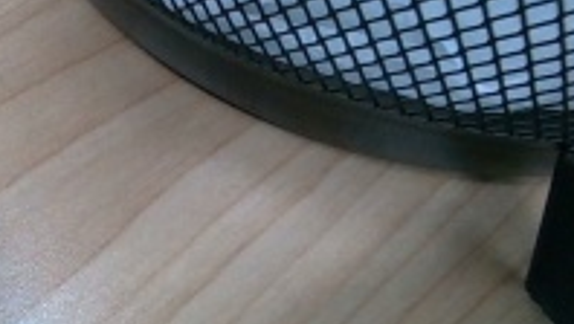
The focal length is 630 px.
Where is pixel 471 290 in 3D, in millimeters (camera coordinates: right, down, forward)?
(33, 24, 121)

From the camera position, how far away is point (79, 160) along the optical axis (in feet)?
0.38

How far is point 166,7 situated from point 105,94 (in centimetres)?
2.1

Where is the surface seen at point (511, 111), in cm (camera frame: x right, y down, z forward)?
(3.5, -0.8, 10.8)

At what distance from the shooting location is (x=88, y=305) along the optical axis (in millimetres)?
106

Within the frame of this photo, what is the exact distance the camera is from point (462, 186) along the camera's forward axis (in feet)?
0.42

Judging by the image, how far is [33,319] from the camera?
10.3cm

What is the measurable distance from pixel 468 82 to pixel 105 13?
0.240 feet

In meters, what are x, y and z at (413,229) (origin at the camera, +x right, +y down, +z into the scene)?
(0.023, 0.013, 0.124)

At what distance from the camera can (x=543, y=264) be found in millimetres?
103

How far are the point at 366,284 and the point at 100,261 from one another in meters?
0.05

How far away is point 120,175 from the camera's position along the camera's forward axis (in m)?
0.12

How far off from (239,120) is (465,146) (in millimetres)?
42

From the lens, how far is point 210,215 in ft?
0.39

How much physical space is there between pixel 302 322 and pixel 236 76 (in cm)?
4.7

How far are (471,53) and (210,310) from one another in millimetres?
60

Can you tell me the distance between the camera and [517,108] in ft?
0.35

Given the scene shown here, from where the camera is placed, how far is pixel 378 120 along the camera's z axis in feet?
0.36
